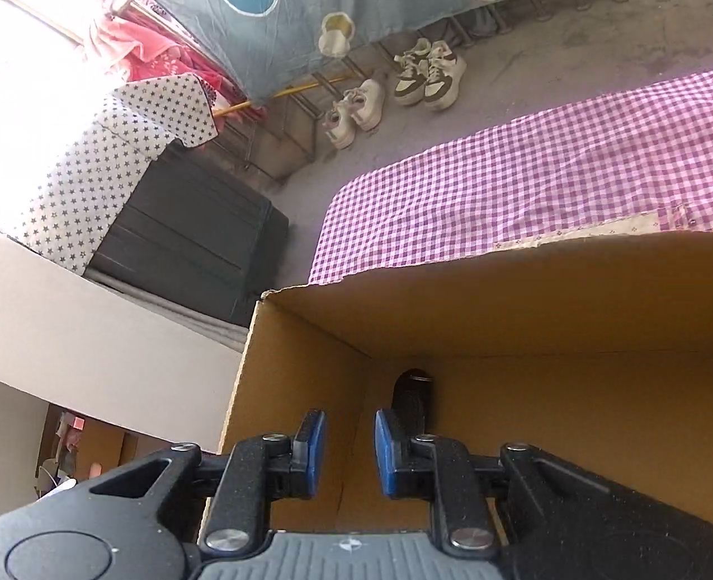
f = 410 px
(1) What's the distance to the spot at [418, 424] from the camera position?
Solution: ~25.1 centimeters.
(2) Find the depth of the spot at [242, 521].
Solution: ~5.8 centimeters.
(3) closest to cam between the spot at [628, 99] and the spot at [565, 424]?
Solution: The spot at [565, 424].
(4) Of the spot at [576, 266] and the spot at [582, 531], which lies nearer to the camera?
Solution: The spot at [582, 531].
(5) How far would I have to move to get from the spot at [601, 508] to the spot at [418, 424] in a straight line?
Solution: ~20.1 centimeters.
